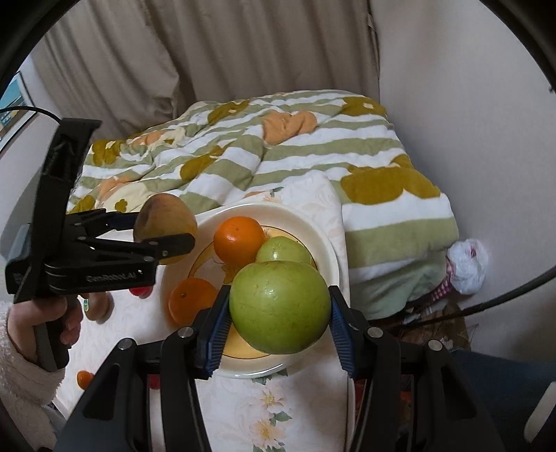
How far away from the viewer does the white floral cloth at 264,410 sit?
Depth: 16.1cm.
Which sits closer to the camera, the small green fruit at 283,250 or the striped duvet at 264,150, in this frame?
Looks like the small green fruit.
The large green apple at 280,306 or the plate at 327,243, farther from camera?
Probably the plate.
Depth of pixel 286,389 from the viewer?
It's 17.0cm away.
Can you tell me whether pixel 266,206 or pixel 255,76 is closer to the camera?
Pretty sure it's pixel 266,206.
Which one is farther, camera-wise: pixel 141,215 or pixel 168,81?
Pixel 168,81, I'd say.
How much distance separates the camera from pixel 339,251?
Roughly 22.8cm.
